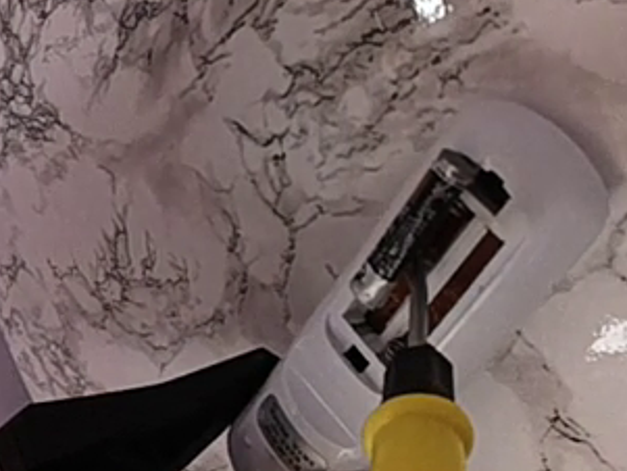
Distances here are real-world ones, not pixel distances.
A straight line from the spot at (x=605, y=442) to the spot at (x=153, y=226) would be 22.8 cm long.
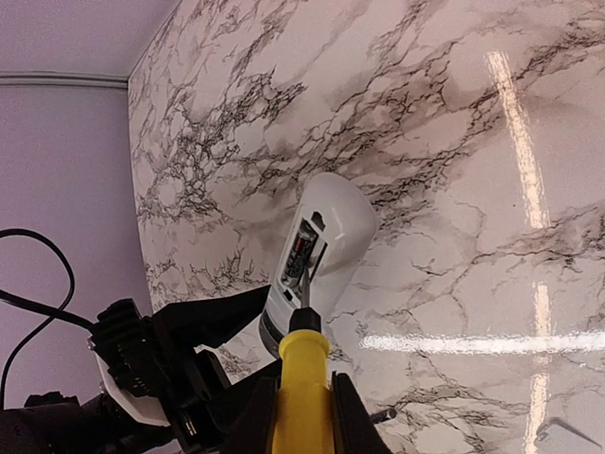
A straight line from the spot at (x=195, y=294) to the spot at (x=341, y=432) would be 48.1 cm long.
